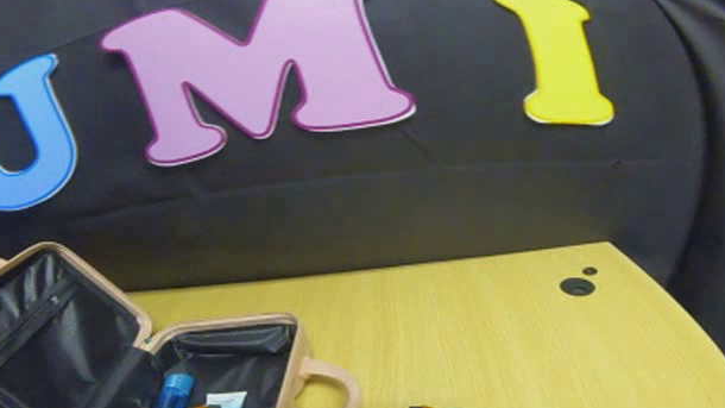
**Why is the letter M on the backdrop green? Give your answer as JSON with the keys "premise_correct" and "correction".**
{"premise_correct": false, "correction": "The letter M is pinkish purple, not green."}

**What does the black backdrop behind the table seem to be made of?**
Fabric or cloth

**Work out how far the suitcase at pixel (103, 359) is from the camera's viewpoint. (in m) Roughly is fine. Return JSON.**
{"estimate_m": 0.36}

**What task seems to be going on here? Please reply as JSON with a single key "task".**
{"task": "packing or unpacking a small case"}

